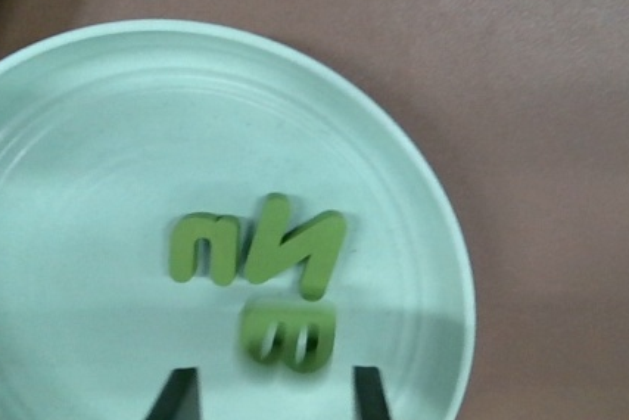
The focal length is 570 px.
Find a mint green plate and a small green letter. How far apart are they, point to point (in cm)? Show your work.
Mint green plate: pixel (36, 323), depth ~ 21.4 cm
Small green letter: pixel (290, 332), depth ~ 20.5 cm
Offset in the image plane ~ 9.7 cm
Depth offset = 21.4 - 20.5 = 0.9 cm
Total distance = sqrt(offset in the image plane**2 + depth offset**2) = sqrt(9.7**2 + 0.9**2) = 9.7 cm
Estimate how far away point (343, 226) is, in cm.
19.9
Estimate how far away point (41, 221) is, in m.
0.206
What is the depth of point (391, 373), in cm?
20.9
